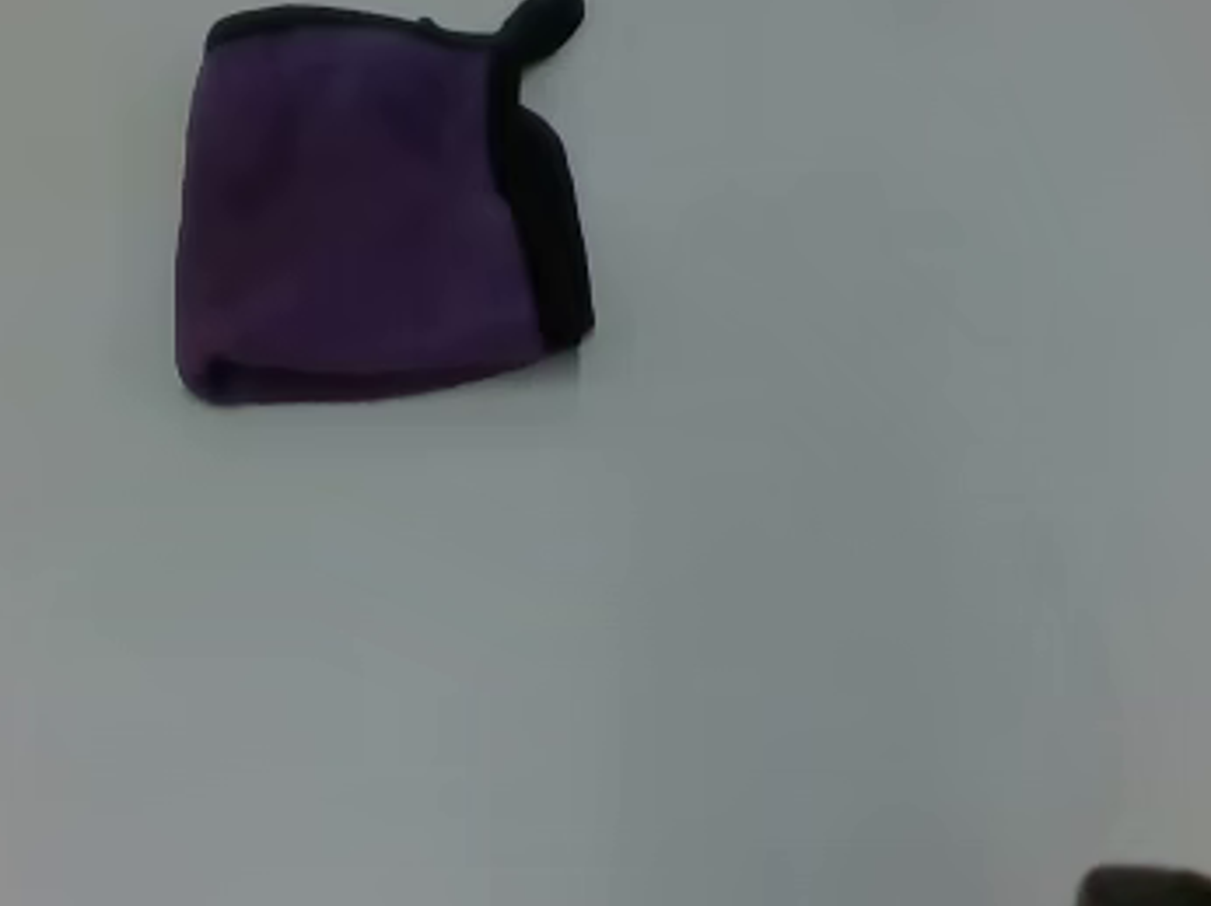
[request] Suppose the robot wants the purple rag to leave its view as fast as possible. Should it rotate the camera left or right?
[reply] Right
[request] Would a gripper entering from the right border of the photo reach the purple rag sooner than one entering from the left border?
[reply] No
